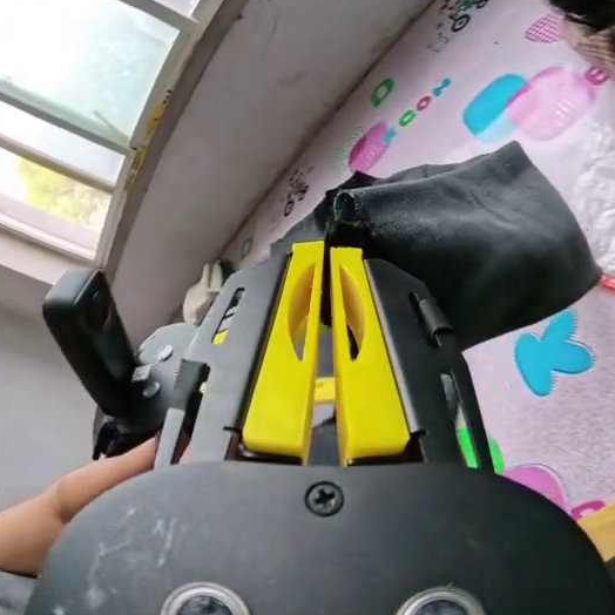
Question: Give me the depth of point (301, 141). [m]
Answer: 1.027 m

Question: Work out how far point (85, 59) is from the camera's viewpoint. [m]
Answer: 0.801 m

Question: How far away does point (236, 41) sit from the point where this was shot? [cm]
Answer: 73.2 cm

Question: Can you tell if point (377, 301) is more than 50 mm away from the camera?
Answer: Yes

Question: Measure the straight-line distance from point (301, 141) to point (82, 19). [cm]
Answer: 91.9 cm

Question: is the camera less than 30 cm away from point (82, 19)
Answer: No

